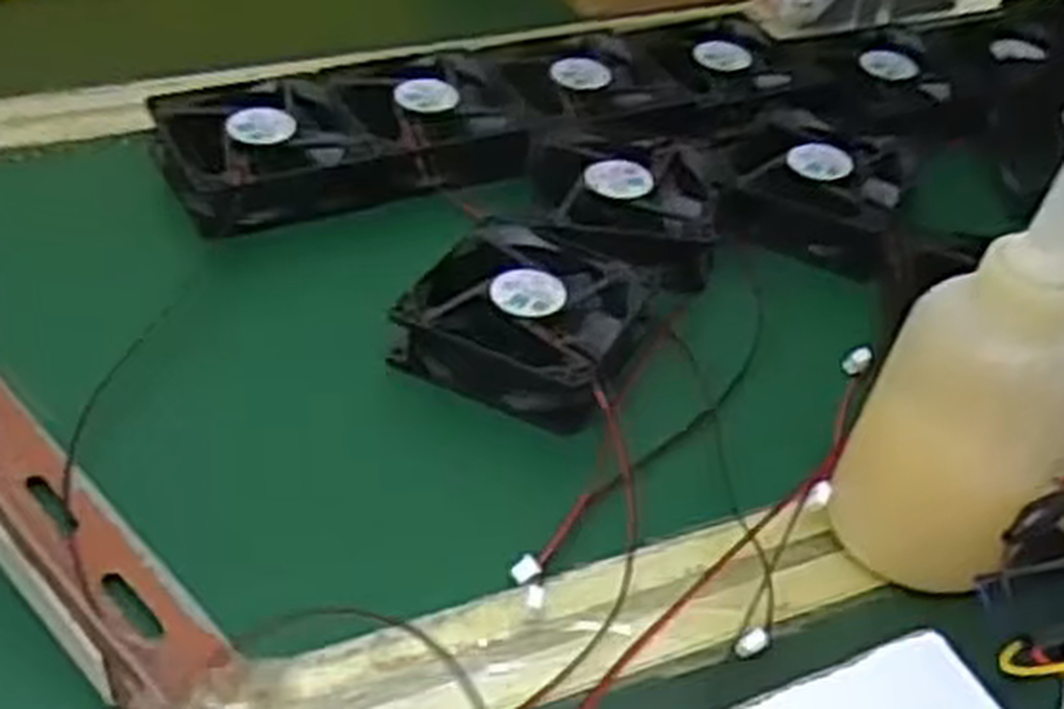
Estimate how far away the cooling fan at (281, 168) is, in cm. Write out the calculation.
Endpoints: (166, 180), (381, 141)
Physical size ≈ 9.6 cm
Size in the image = √((381 − 166)² + (180 − 141)²) = 219 px
Focal length ≈ 1260 px
Depth = focal length × physical size / size in the image = 1260 × 9.6 / 219 = 55.2 cm
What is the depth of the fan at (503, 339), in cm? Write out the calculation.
Endpoints: (416, 279), (625, 365)
Physical size ≈ 8.8 cm
Size in the image = √((625 − 416)² + (365 − 279)²) = 226 px
Depth = focal length × physical size / size in the image = 1260 × 8.8 / 226 = 49.1 cm
